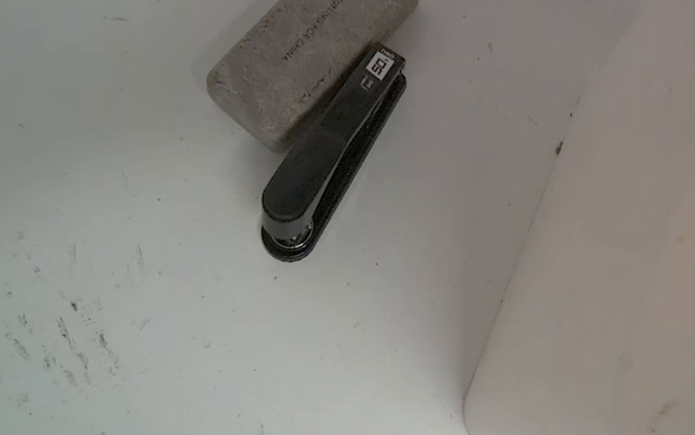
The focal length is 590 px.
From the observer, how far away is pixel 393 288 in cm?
39.8

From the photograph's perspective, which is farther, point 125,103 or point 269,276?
point 125,103

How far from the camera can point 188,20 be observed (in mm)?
458

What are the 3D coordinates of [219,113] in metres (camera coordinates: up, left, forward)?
(0.067, 0.085, 0.436)

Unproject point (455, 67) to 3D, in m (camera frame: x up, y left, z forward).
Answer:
(0.106, -0.085, 0.447)

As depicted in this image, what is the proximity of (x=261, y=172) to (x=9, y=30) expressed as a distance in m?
0.20

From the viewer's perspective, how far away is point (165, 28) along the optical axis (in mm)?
456

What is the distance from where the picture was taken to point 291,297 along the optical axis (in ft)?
1.30

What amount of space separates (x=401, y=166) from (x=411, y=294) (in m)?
0.09

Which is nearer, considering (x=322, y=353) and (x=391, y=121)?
(x=322, y=353)

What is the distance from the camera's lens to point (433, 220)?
0.41 meters

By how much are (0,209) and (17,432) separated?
0.436ft

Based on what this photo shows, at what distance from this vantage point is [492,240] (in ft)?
1.33

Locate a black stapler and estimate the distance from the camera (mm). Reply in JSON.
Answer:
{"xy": [330, 158], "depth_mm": 367}

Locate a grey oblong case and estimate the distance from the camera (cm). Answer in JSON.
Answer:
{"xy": [315, 35], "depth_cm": 41.5}

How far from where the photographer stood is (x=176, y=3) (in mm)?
462

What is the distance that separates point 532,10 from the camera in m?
0.46

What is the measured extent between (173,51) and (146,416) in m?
0.24
